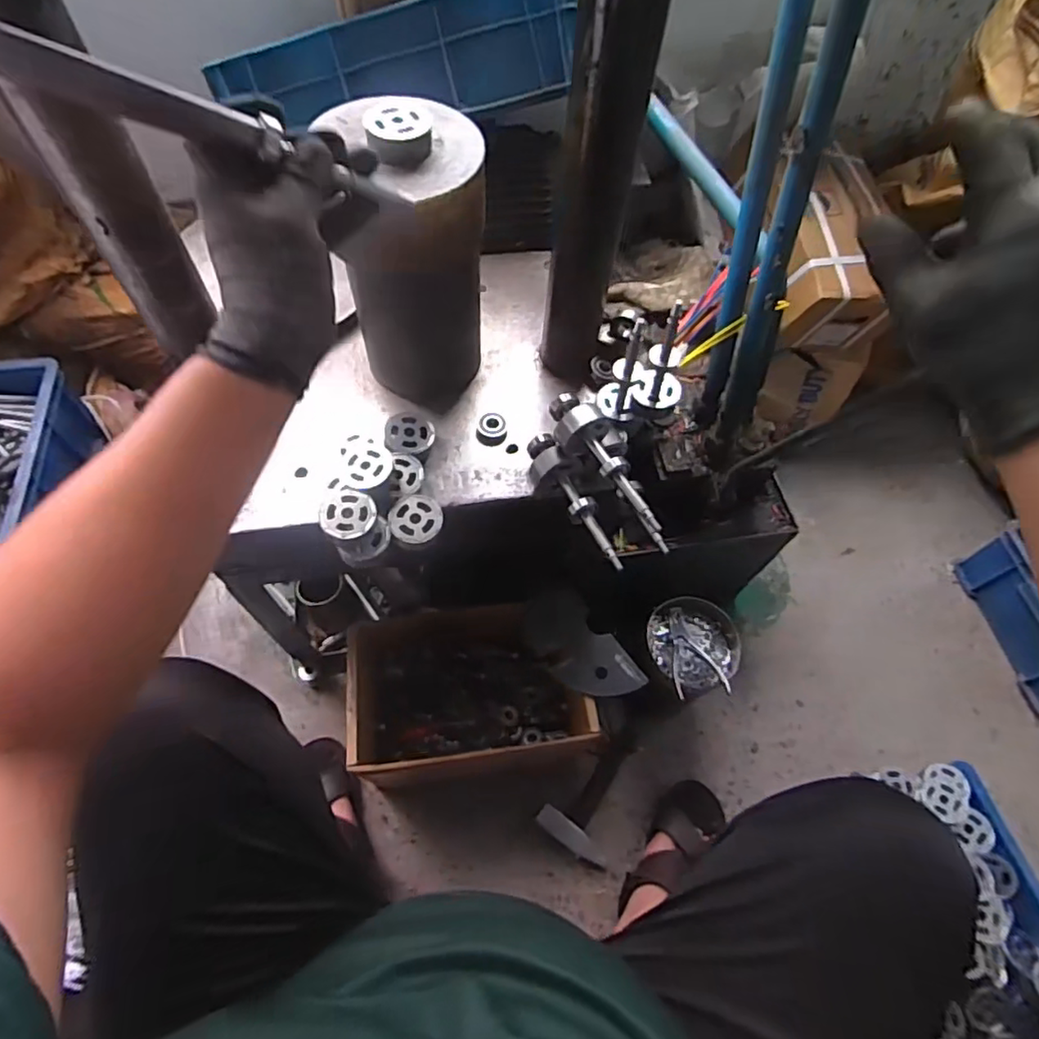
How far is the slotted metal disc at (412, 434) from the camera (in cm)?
64.8
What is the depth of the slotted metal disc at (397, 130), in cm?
49.1
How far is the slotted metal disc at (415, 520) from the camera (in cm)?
59.9
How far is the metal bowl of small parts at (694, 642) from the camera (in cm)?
83.9
